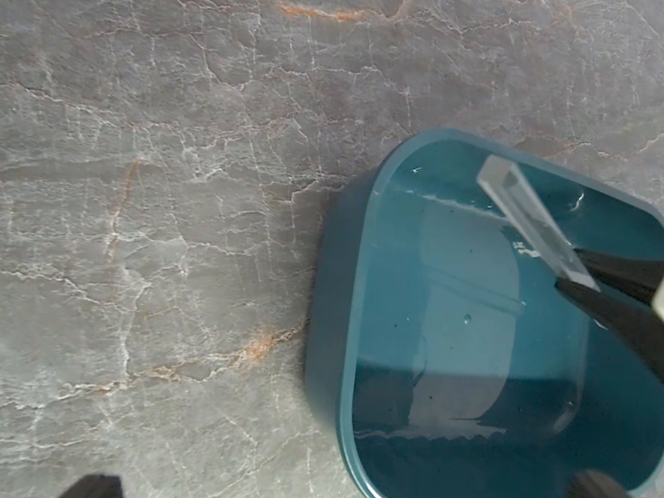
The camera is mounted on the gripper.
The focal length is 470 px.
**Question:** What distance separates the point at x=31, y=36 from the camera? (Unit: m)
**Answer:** 0.197 meters, roughly.

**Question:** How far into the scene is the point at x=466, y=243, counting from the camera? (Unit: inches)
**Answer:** Close to 12.0 inches.

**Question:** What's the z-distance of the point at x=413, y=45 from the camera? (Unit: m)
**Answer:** It's about 0.289 meters away.

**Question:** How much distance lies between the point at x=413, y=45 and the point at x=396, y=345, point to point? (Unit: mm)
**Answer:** Roughly 171 millimeters.

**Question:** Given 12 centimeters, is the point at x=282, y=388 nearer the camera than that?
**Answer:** no

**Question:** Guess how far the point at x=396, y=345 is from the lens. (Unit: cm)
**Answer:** About 28.0 centimeters from the camera.

